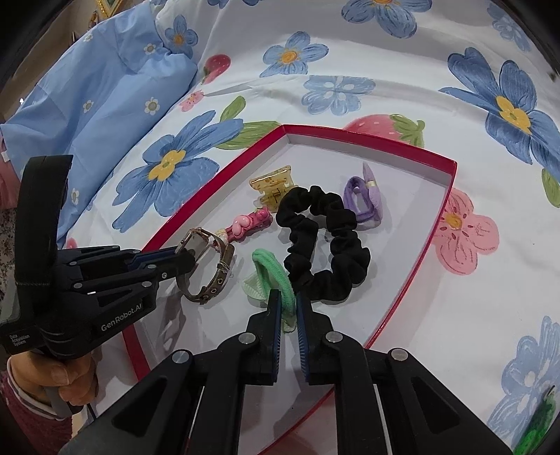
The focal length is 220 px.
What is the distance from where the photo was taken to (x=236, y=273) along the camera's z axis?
0.17 m

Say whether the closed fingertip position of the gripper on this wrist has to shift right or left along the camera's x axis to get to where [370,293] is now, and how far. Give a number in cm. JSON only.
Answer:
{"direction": "right", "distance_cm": 5.3}

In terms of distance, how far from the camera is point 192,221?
218mm

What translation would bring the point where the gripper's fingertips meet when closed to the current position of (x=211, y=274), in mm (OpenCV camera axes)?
(-64, -6, 49)

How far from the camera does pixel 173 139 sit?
0.36m

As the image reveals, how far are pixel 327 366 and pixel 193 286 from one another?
0.15 m

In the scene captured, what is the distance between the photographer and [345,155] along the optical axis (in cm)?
20.9

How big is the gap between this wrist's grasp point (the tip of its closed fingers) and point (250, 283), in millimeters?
36

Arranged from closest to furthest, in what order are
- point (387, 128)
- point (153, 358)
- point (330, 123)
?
point (153, 358) < point (387, 128) < point (330, 123)

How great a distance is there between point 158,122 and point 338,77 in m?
0.47

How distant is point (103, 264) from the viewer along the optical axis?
12.8 cm

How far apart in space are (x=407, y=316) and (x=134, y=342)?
0.709 feet

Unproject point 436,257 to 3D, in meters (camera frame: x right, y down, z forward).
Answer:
(0.108, 0.012, 0.124)

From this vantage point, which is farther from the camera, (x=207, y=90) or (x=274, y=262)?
(x=207, y=90)

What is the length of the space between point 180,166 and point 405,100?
344 mm

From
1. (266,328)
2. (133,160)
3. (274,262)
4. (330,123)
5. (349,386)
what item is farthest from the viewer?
(133,160)

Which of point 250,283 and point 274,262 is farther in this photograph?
point 250,283

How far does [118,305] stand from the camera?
0.09 m

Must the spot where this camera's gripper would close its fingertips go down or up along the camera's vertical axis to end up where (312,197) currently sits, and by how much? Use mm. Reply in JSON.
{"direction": "up", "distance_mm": 69}

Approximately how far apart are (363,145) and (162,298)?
0.812 feet

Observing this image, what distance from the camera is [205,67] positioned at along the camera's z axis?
0.43m

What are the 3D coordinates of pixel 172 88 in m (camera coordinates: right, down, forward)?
(-0.312, -0.423, 0.429)

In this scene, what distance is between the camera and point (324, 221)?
0.17 meters

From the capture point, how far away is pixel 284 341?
12.6cm

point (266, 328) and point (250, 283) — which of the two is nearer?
point (266, 328)

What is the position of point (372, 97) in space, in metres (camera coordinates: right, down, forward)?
(0.124, -0.200, 0.235)
